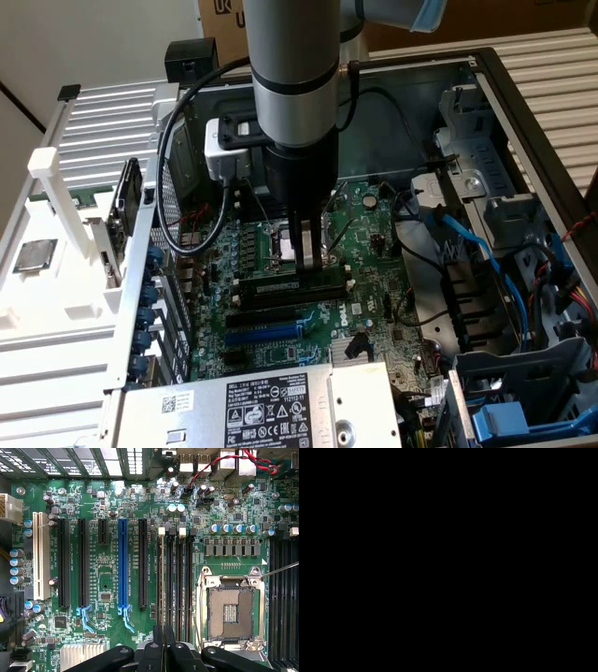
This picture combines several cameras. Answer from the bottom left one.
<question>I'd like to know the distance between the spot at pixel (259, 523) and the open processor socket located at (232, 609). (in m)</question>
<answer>0.099 metres</answer>
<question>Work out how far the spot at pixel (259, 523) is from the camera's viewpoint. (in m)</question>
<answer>0.202 metres</answer>
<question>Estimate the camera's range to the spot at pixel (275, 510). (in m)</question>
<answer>0.203 metres</answer>
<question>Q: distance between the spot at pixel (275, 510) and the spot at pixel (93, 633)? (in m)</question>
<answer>0.243 metres</answer>
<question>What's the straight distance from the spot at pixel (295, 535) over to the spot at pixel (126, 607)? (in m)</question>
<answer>0.186 metres</answer>
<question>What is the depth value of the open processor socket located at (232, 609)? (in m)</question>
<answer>0.201 metres</answer>
